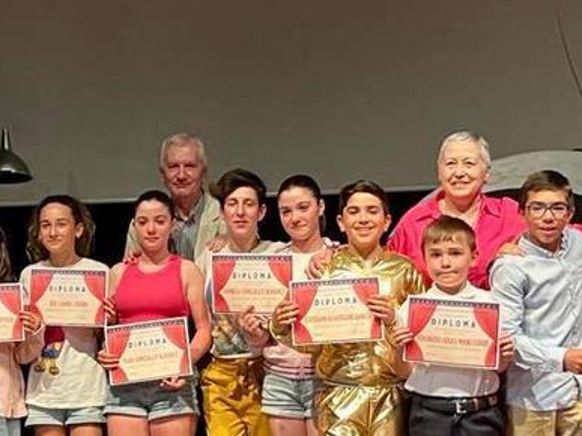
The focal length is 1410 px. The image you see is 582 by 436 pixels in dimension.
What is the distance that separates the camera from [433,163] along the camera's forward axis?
6214 mm

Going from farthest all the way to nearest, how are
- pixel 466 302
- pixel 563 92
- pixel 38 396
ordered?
pixel 563 92, pixel 38 396, pixel 466 302

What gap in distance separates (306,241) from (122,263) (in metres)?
0.69

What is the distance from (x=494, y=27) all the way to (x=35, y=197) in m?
2.23

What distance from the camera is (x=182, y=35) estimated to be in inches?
256

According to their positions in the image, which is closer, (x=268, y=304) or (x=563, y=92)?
(x=268, y=304)

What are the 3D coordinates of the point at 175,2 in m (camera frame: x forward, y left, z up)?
(6.52, 0.53, 0.99)

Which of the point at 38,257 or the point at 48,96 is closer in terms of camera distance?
the point at 38,257

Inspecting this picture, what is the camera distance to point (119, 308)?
194 inches

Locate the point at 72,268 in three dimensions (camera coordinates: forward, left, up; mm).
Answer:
(4930, 766, -177)

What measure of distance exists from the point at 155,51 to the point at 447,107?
1.37 meters

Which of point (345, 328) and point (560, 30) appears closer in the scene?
point (345, 328)

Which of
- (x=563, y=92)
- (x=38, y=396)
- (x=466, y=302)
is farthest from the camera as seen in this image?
(x=563, y=92)

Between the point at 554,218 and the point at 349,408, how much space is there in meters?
0.86

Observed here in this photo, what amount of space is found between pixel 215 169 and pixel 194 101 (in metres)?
0.34

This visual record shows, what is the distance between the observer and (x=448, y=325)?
165 inches

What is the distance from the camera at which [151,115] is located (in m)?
6.51

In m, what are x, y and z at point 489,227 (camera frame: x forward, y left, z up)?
(4.73, -0.66, -0.03)

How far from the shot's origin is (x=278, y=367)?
15.5 ft

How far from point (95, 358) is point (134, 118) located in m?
1.82

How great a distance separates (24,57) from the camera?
6.69 m

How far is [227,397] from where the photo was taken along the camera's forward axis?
4872 millimetres

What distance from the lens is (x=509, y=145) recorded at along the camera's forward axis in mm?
6114
